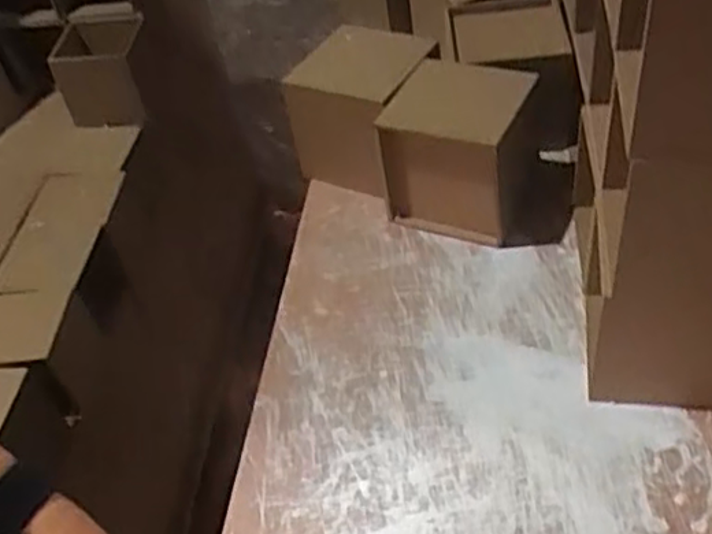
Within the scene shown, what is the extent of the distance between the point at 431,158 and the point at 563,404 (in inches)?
9.44

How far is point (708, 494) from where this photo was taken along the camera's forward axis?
0.533 meters

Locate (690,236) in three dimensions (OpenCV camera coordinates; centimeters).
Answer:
(20.2, -1.8, 48.8)

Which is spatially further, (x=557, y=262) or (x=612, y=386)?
(x=557, y=262)

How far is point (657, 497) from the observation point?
0.535 meters

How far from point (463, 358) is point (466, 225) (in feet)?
0.507

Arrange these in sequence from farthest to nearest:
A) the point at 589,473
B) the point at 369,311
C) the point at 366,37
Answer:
1. the point at 366,37
2. the point at 369,311
3. the point at 589,473

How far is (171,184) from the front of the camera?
1516 millimetres

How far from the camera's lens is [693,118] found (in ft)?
1.405

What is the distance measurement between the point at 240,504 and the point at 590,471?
246 mm

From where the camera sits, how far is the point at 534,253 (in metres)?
0.723

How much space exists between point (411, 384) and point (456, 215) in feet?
0.607

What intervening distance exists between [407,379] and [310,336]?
9.9 cm

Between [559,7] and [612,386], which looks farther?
[559,7]

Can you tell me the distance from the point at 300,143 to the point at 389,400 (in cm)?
30.9

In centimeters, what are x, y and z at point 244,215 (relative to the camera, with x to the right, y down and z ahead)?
(-23.5, -10.8, 178.7)

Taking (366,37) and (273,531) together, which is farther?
(366,37)

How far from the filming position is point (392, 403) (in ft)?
2.041

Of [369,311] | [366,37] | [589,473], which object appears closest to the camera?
[589,473]

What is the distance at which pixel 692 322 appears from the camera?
54.2 centimetres

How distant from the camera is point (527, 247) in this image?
2.396ft

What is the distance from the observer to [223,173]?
1745mm

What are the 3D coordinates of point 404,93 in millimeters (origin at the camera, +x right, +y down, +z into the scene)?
(44, -152, 731)
